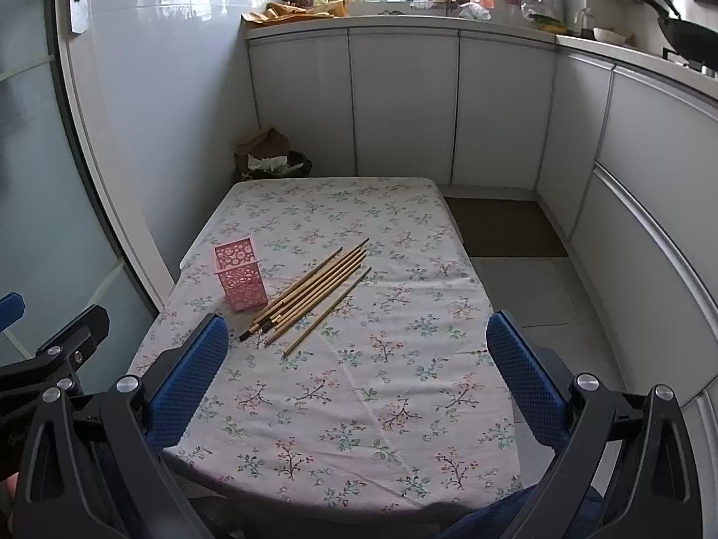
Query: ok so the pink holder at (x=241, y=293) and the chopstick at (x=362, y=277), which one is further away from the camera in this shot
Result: Farther: the chopstick
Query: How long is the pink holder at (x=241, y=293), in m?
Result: Somewhere around 0.12 m.
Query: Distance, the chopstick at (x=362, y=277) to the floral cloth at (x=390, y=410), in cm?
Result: The distance is about 26 cm.
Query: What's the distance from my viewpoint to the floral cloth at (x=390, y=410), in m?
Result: The depth is 0.37 m.
